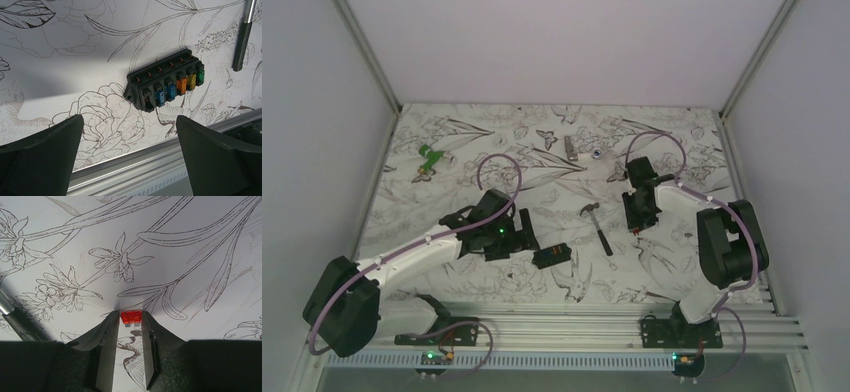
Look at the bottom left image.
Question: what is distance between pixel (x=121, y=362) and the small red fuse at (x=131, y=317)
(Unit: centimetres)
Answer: 8.2 cm

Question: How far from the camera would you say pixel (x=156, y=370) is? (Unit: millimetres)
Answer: 61 mm

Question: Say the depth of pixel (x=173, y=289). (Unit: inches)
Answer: 5.4 in

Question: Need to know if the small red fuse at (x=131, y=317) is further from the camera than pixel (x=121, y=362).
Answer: Nope

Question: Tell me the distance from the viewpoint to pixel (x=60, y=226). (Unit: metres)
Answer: 0.106 m

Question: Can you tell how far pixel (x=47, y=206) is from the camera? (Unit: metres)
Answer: 0.099 m

